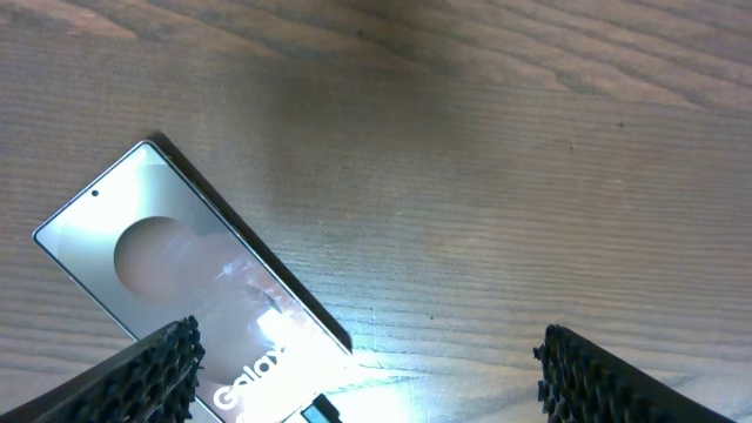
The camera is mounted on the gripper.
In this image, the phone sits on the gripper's left.
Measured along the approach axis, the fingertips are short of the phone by 100 mm.
